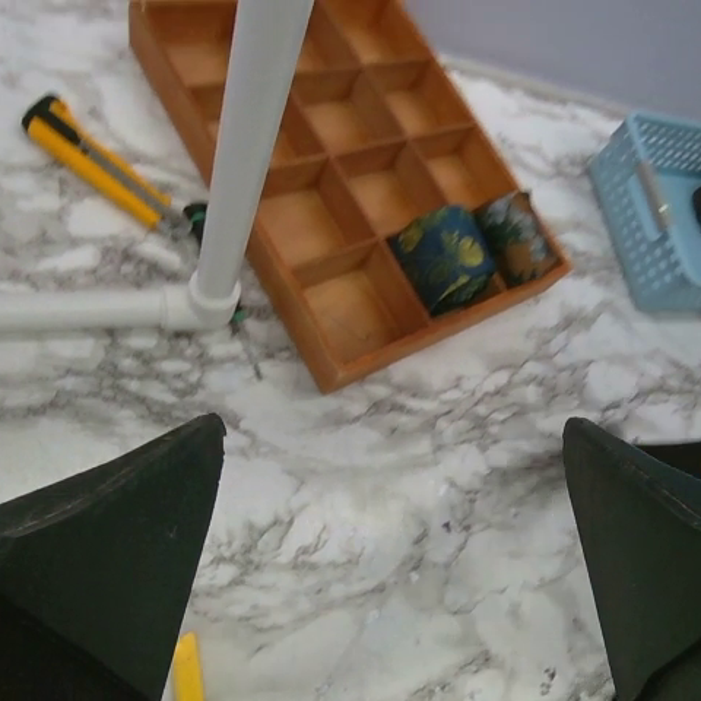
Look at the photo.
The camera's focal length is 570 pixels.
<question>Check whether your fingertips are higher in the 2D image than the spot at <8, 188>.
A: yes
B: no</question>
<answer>B</answer>
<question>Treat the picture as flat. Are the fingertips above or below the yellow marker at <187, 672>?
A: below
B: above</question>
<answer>B</answer>
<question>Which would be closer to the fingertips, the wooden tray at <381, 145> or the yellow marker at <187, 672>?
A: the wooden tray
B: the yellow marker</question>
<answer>B</answer>
